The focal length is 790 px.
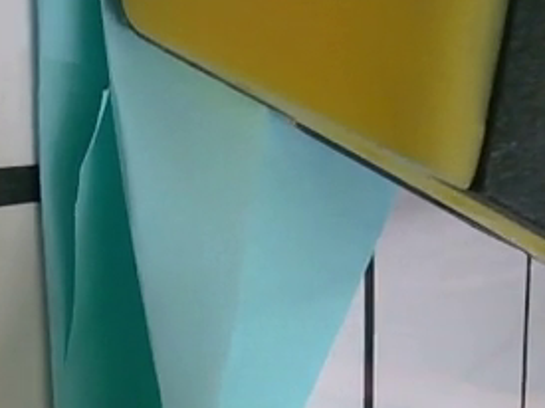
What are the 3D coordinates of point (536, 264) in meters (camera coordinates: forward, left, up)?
(0.239, -0.077, -0.018)

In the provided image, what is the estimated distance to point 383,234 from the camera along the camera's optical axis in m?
0.153

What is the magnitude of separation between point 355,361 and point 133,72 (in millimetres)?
79

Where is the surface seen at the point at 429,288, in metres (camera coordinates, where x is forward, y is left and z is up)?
(0.174, -0.034, -0.018)

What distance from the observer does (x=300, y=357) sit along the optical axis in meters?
0.124

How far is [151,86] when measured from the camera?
0.091m

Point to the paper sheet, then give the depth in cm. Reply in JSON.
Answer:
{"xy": [193, 280], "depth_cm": 9.9}

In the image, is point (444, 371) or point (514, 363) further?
point (514, 363)

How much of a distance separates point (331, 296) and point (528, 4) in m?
0.075

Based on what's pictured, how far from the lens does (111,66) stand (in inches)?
3.40

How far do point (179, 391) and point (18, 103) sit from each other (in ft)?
0.132

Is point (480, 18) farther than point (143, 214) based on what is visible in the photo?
No

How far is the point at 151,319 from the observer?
9.3 cm

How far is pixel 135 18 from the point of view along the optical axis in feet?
0.260

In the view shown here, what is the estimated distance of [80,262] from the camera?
8.7 centimetres

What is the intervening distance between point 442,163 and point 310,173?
0.190 feet

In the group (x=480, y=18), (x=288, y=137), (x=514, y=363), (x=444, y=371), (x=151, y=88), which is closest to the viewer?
(x=480, y=18)

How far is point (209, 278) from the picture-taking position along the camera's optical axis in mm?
101
